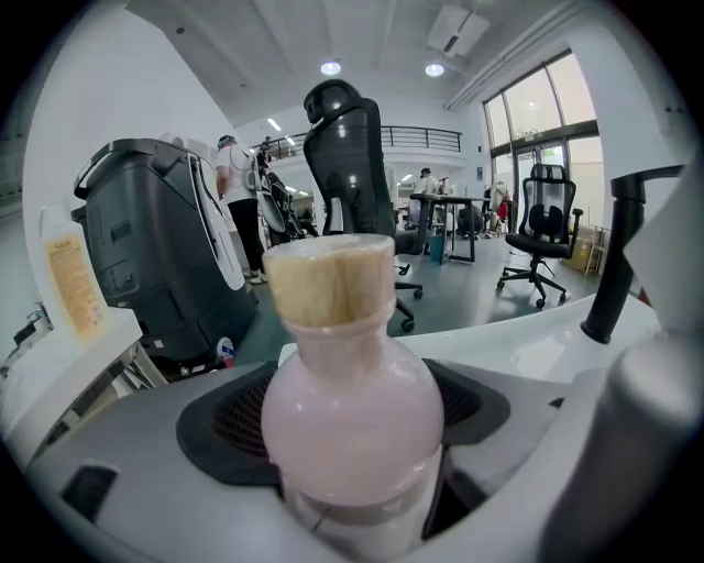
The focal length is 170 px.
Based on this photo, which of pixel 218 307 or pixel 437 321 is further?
pixel 437 321

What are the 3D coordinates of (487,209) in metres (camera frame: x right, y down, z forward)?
(3.796, -2.015, 3.639)

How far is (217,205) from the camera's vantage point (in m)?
0.730

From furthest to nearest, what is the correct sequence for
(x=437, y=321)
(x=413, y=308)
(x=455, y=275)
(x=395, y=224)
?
(x=455, y=275) → (x=413, y=308) → (x=437, y=321) → (x=395, y=224)

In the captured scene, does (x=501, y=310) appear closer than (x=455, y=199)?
Yes

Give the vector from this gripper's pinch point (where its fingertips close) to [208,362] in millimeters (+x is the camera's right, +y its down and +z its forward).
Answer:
(-632, 300, 446)

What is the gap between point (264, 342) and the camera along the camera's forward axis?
2.715ft

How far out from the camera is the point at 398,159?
15.130ft

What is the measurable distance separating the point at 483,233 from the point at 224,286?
5096 mm

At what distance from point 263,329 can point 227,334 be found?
0.789ft

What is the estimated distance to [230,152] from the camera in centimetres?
109.3

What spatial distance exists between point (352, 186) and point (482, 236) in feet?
14.335

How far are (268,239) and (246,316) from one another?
2596 mm

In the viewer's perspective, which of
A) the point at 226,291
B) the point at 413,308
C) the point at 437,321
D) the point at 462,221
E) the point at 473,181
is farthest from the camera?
the point at 473,181

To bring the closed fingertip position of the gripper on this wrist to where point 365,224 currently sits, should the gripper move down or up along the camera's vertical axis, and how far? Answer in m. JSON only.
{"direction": "up", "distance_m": 0.311}

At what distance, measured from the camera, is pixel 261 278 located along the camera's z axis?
1.689 metres

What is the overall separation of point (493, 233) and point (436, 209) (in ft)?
11.415

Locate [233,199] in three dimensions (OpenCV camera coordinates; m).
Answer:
(-1.155, -0.815, 1.348)

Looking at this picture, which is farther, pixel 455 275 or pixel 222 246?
pixel 455 275

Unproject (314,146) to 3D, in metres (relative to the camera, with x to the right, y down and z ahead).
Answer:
(-0.176, -0.646, 0.657)

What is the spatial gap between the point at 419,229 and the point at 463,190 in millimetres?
6110

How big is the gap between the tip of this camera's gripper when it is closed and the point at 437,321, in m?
0.924

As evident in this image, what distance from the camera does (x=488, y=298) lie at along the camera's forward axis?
103.8cm

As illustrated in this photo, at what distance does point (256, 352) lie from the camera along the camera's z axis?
75.8 centimetres

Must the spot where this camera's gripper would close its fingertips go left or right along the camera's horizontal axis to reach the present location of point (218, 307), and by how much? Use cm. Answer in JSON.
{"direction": "left", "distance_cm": 64.7}

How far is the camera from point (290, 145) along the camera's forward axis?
4.557 meters

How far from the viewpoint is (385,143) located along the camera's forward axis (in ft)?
14.795
